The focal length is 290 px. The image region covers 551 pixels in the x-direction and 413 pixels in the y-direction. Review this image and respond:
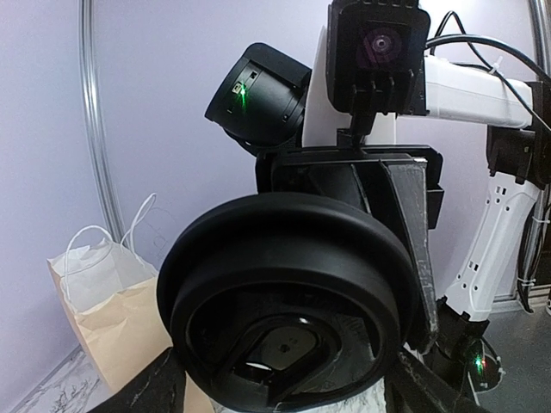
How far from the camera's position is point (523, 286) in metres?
0.48

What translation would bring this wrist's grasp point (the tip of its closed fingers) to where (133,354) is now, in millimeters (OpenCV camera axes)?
(-159, 100, 166)

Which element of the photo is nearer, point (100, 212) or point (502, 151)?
point (502, 151)

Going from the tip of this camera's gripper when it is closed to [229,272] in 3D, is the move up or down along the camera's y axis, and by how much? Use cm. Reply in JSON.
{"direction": "up", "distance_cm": 3.9}

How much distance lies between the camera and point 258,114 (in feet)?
0.63

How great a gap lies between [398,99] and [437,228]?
50.9 centimetres

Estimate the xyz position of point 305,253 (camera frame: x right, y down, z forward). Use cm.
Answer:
(0.6, 1.0, 6.9)

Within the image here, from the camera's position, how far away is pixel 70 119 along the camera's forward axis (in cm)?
55.5

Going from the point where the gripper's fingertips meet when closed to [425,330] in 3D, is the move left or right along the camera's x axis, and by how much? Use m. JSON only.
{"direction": "right", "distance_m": 0.046}

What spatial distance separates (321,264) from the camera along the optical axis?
6.7 cm

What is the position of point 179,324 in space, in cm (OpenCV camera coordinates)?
(-2.9, 3.2, 7.5)

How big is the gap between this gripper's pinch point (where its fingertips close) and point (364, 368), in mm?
28

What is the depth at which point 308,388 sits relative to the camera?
0.09 meters

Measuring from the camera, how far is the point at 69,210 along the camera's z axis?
56.3 centimetres

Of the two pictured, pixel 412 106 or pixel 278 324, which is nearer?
pixel 278 324

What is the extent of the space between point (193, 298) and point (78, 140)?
0.73m

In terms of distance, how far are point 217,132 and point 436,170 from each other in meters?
0.50

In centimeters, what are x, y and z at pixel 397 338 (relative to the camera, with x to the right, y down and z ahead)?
(3.3, 3.6, 7.3)

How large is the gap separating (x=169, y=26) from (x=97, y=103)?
0.910 feet

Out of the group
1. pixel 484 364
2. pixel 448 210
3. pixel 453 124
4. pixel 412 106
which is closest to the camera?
pixel 412 106

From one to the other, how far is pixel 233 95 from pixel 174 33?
0.51 meters

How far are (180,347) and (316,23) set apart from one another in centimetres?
56.3

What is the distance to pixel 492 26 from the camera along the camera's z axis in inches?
15.08

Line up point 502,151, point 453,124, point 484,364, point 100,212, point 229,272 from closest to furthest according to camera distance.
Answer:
point 229,272
point 502,151
point 484,364
point 453,124
point 100,212

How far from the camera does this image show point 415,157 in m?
0.14

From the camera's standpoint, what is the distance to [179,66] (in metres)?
0.55

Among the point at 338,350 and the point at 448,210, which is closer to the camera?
the point at 338,350
